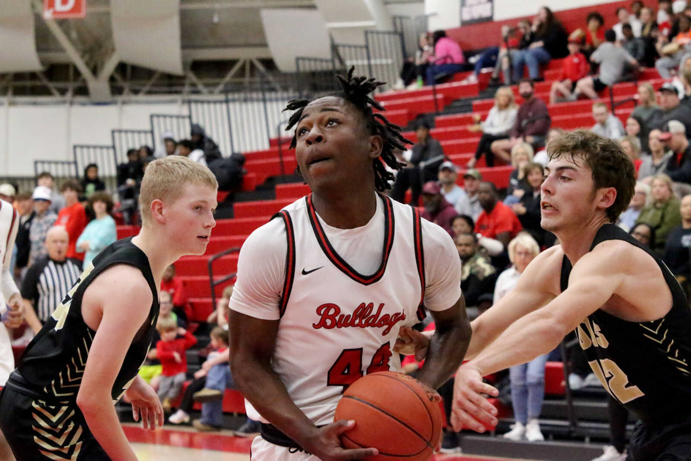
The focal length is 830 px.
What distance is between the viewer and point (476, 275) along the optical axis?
7516mm

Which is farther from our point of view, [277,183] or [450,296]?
[277,183]

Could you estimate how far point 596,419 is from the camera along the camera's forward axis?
6.74 metres

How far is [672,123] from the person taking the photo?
829cm

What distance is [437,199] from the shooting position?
343 inches

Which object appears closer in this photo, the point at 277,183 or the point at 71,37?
the point at 277,183

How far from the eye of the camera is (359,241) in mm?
2760

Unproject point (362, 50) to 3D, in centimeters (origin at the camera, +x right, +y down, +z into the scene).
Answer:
(33, -348, 1599)

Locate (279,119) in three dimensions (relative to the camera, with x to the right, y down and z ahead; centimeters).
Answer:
(-146, -245, 1828)

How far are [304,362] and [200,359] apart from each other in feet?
22.1

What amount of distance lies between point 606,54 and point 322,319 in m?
10.1

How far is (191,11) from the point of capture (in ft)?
62.5

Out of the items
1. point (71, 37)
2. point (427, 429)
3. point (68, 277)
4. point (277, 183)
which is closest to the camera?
point (427, 429)

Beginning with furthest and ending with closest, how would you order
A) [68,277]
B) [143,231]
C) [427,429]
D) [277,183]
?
[277,183] > [68,277] > [143,231] > [427,429]

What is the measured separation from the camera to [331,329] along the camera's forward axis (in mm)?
2709

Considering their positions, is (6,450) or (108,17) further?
(108,17)

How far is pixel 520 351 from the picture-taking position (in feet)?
9.14

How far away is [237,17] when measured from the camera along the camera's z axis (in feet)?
63.4

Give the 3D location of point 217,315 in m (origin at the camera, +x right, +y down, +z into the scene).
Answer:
(-1.44, 0.96, 9.31)

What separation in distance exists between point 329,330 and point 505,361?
0.60m

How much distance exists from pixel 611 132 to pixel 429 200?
95.9 inches

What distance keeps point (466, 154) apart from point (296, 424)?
30.0 ft

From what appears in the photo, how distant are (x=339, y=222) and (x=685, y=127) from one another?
7.11 metres
